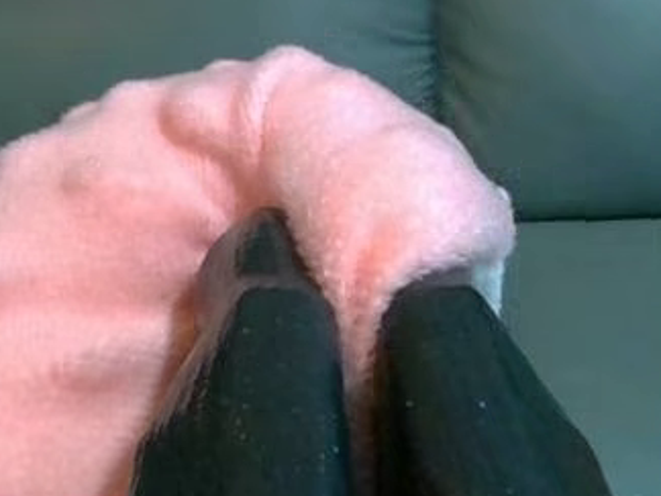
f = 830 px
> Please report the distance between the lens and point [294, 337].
7.0 cm.
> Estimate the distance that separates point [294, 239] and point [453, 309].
2.3 cm.
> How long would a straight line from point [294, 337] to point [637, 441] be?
48.1 cm.
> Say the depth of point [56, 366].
9.7 cm.
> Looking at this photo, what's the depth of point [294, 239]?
9.0 cm.
